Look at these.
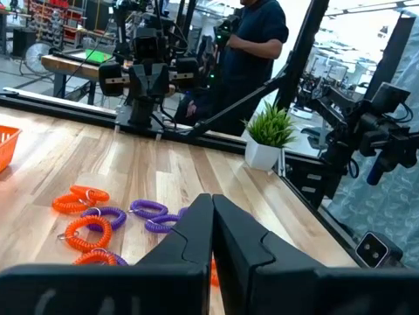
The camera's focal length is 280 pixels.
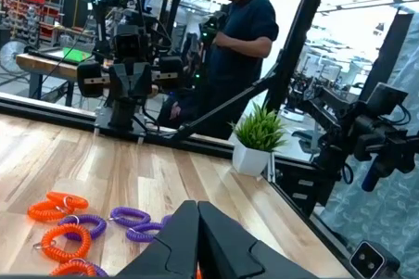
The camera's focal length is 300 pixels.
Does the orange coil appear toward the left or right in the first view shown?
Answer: Left
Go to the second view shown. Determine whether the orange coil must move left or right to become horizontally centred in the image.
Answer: Right
